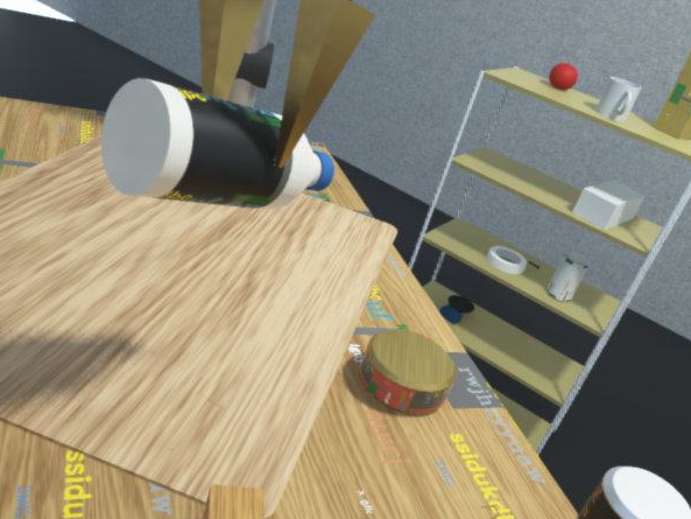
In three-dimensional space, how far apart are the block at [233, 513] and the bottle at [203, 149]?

Around 22.3 cm.

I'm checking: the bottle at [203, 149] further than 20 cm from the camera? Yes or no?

yes

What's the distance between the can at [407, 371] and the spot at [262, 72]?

Roughly 47.7 cm in a straight line.

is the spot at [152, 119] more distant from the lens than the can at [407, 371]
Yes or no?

no

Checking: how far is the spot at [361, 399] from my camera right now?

Approximately 58.5 cm.

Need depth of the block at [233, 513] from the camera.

The camera is 40.8 cm from the block at [233, 513].

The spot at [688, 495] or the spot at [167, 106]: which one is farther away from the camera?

My answer is the spot at [688, 495].

